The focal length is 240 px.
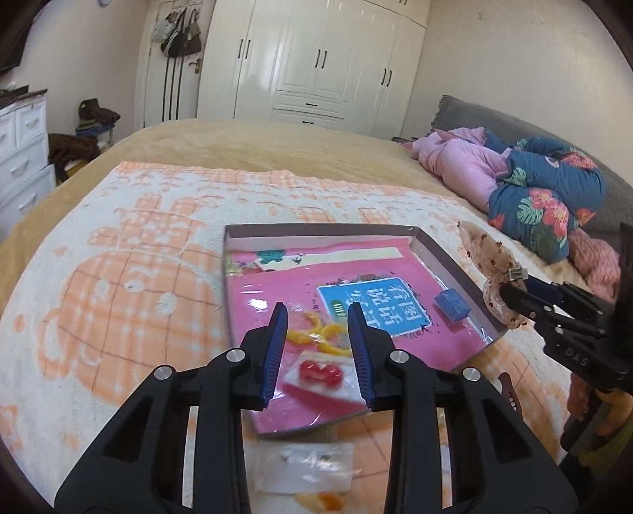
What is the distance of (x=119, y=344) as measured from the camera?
0.15 m

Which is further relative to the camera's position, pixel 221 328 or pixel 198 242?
pixel 198 242

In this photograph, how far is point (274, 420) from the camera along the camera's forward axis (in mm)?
146

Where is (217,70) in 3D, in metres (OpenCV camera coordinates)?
(-0.981, -1.802, 1.776)

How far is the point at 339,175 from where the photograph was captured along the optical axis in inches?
25.17

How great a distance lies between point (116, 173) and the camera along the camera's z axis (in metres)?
0.41

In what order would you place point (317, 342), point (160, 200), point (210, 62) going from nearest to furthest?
point (317, 342)
point (160, 200)
point (210, 62)

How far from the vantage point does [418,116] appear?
7.651 feet

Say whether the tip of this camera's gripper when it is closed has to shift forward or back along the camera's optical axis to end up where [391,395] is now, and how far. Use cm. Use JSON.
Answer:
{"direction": "back", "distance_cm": 7.1}

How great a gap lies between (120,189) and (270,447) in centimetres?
49.6

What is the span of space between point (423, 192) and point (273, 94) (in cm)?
215.4

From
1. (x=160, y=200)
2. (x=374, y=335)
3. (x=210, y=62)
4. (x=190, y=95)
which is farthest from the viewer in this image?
(x=190, y=95)

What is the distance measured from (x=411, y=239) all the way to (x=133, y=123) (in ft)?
11.20

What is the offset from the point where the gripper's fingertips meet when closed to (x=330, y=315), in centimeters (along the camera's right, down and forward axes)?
(1.5, 2.9, 10.7)

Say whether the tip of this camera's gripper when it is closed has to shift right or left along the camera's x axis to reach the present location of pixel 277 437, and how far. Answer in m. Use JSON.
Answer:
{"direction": "left", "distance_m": 0.024}

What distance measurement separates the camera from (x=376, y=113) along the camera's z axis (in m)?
2.46

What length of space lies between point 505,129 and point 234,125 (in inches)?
71.57

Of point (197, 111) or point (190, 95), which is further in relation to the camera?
point (190, 95)

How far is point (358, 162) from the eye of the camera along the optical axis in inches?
33.18

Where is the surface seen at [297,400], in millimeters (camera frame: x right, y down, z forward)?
(-14, 114, 163)

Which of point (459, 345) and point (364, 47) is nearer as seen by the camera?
point (459, 345)

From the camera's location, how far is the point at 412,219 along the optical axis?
0.48 meters

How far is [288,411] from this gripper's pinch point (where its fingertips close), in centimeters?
9.1

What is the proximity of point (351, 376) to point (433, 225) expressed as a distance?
40.4 centimetres

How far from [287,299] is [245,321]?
5.1 centimetres

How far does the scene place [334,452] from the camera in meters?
0.12

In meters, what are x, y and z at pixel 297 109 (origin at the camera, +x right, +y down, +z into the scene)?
(-0.196, -1.508, 2.263)
